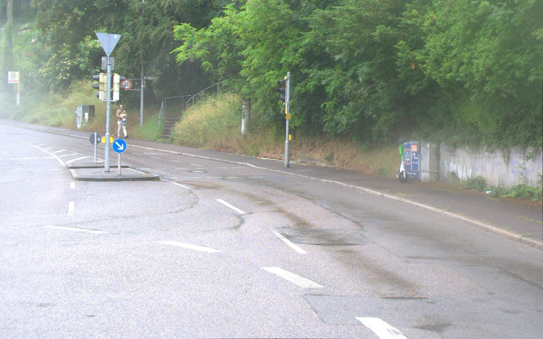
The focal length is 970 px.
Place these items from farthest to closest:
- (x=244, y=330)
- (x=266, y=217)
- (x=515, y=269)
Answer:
(x=266, y=217) → (x=515, y=269) → (x=244, y=330)

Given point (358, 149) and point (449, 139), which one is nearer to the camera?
point (449, 139)

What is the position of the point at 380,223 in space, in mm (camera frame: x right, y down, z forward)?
(1975, 1019, 17219)

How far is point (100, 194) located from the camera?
22489 mm

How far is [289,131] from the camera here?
38.8 meters

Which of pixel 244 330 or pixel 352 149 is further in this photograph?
pixel 352 149

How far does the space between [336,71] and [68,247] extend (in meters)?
19.2

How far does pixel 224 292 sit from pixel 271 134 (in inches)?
1213

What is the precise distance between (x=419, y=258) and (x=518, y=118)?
9801 millimetres

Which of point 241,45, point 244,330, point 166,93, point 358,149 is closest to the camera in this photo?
point 244,330

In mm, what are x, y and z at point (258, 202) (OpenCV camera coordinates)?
(-240, 788, 20946)

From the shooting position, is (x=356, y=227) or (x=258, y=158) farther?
(x=258, y=158)

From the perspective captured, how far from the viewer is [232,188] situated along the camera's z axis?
82.0 ft

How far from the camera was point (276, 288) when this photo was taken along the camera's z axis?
9.98 m

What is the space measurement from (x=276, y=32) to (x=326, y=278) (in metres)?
26.6

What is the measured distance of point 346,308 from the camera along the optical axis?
355 inches

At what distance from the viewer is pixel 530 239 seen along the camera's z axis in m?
14.4

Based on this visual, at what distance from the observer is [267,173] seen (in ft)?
104

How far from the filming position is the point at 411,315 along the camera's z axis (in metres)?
8.88

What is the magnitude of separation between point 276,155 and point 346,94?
489 centimetres

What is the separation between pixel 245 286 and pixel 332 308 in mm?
1538

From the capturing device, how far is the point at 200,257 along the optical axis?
40.9 ft

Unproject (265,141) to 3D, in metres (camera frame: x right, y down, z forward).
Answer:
(-0.15, -1.02, 40.38)
